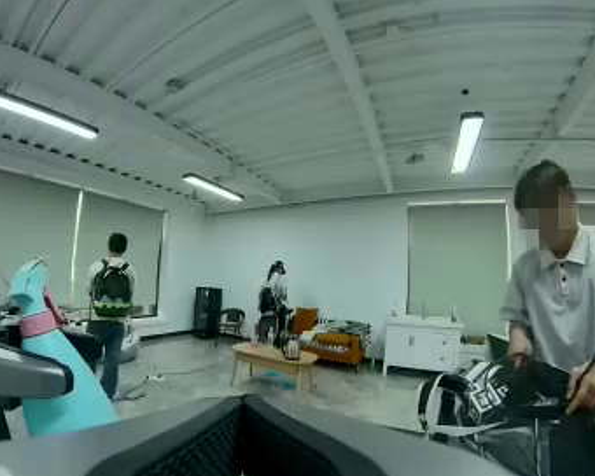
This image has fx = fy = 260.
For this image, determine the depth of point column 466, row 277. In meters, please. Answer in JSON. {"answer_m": 3.84}
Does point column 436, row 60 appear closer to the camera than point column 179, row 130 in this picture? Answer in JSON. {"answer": true}
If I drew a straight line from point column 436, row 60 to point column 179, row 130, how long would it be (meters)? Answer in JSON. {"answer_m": 2.57}
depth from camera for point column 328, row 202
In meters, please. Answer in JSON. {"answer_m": 4.86}
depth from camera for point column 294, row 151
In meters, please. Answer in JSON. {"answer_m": 3.42}
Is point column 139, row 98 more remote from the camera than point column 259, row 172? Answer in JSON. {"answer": false}
